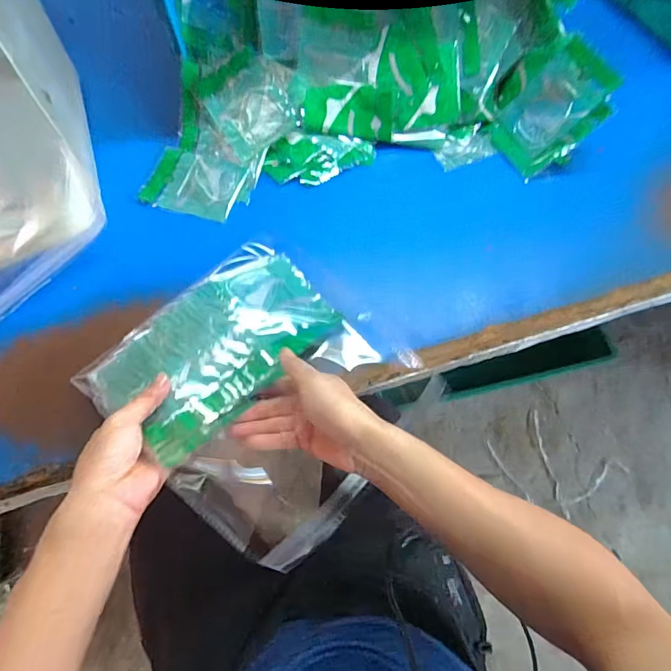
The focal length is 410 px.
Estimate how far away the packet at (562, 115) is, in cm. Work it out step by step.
Endpoints: (598, 54), (500, 153)
Real span ≈ 20.8 cm
Span in the image = √((598 - 500)² + (153 - 54)²) = 139 px
Distance from the camera = focal length · real span / span in the image = 410 · 20.8 / 139 = 61.4 cm
